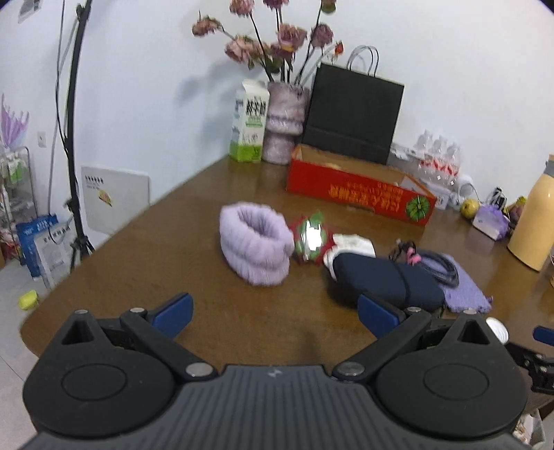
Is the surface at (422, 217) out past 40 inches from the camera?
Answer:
No.
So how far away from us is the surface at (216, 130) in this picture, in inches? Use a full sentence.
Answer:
The distance from the camera to the surface at (216, 130) is 32.9 inches.
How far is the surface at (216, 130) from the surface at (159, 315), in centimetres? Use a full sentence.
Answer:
A straight line from the surface at (216, 130) to the surface at (159, 315) would be 84.4 centimetres long.
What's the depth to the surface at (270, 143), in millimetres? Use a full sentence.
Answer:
In camera coordinates, the surface at (270, 143) has a depth of 727 millimetres.
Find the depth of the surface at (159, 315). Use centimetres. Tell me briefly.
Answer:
The surface at (159, 315) is at a depth of 10.1 centimetres.
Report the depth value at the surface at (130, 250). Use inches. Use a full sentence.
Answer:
Seen from the camera, the surface at (130, 250) lies at a depth of 10.5 inches.
